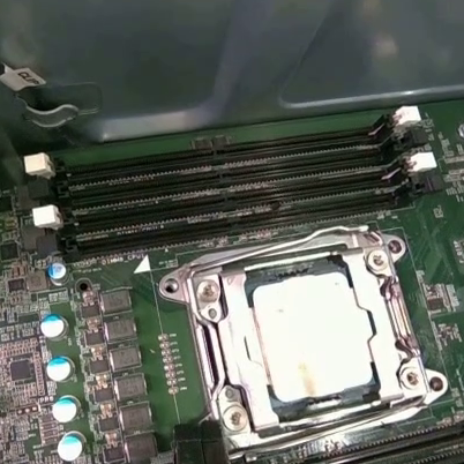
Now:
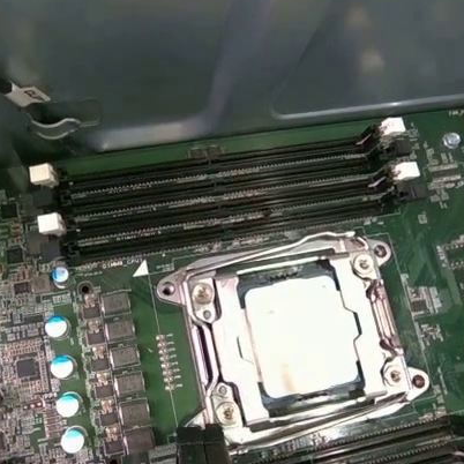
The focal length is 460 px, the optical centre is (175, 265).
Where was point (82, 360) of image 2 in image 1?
[80, 362]
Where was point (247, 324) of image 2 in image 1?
[255, 324]
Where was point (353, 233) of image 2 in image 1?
[366, 228]
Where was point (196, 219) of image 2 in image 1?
[201, 213]
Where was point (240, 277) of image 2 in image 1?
[248, 274]
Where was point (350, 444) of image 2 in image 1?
[364, 451]
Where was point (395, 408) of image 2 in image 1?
[411, 412]
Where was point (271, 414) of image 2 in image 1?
[281, 419]
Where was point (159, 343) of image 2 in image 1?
[162, 343]
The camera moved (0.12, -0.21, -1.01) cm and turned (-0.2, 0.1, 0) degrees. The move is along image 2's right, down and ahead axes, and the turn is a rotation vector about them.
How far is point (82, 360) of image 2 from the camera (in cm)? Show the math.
Same point in image 1: (80, 362)
Lens distortion: small
Without the rotation = (80, 362) rotated by (0.2, -0.1, 0) degrees = (79, 360)
Parallax in x = 79 - 82 = -3 px, too small to triangulate
Depth by eye ≈ 17.6 cm
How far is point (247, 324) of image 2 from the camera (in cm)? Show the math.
Same point in image 1: (255, 324)
Lens distortion: small
Without the rotation = (255, 324) rotated by (0.2, -0.1, 0) degrees = (254, 322)
Parallax in x = 254 - 247 = 7 px, too small to triangulate
Depth by eye ≈ 17.9 cm
